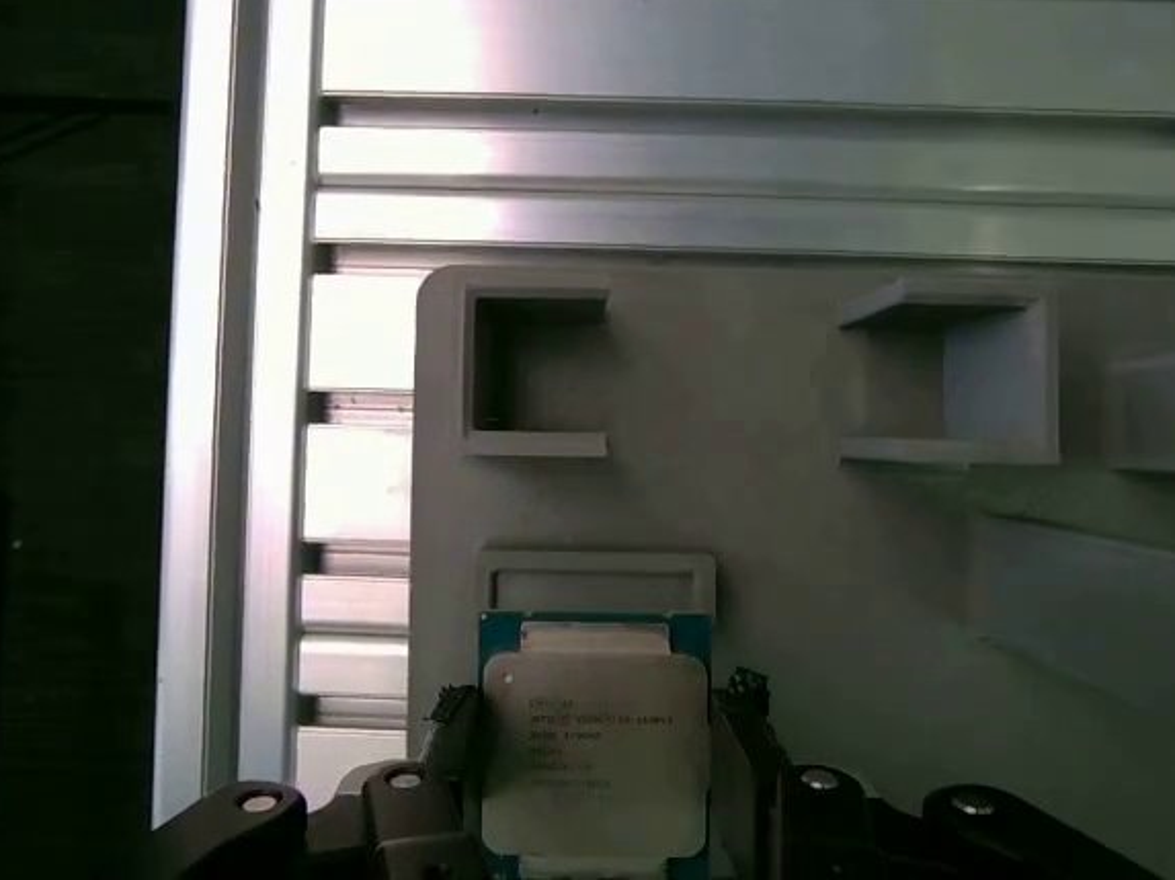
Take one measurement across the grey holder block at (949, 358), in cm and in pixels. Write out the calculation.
Actual size ≈ 3.8 cm
Edges: (949, 280), (949, 462)
Size in the image = 462 − 280 = 182 px
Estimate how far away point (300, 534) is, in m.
0.22
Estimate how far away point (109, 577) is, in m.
1.06
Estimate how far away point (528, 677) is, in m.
0.15
